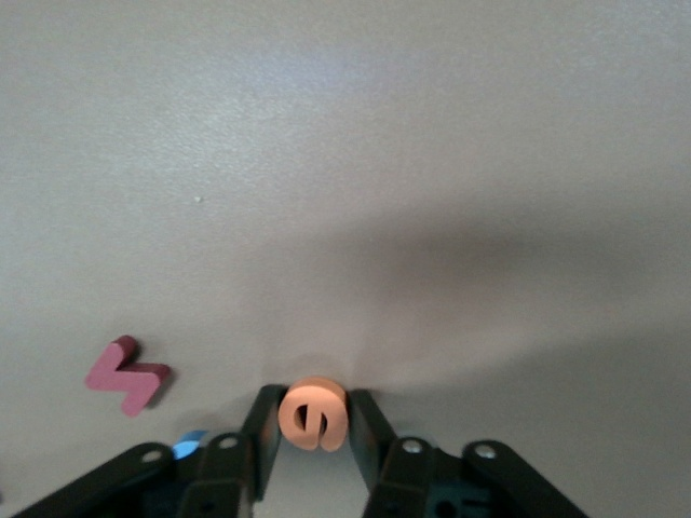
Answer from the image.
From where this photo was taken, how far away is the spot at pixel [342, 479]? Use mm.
~161 millimeters
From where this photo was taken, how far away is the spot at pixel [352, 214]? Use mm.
~144 millimeters
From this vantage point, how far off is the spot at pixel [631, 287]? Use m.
~0.139 meters
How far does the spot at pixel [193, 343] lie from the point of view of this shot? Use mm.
~158 millimeters
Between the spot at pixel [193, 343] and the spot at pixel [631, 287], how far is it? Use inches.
~6.1 inches
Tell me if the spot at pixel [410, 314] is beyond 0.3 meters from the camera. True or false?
False
